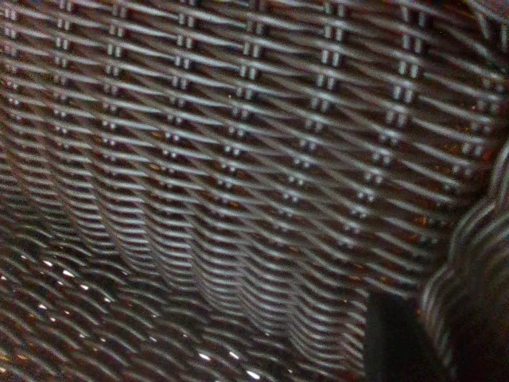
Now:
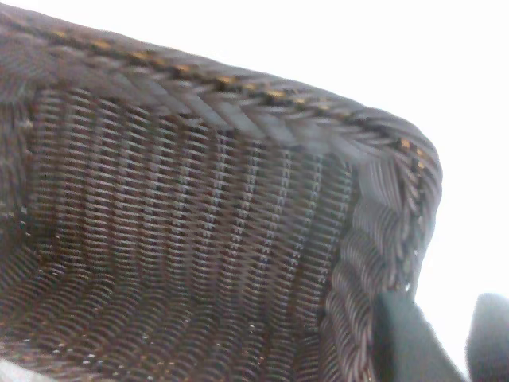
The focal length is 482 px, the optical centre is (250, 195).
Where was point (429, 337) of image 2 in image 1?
on the gripper
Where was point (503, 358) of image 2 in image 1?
on the gripper
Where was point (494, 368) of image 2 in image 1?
on the gripper
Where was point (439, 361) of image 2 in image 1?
on the gripper
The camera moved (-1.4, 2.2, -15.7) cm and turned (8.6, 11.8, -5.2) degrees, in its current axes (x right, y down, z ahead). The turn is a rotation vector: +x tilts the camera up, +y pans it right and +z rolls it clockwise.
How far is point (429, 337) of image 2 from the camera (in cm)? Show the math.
Match in image 1: it moves with the camera, so can't triangulate
Estimated depth ≈ 10.0 cm
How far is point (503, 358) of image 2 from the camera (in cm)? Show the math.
Match in image 1: it moves with the camera, so can't triangulate
Estimated depth ≈ 11.2 cm
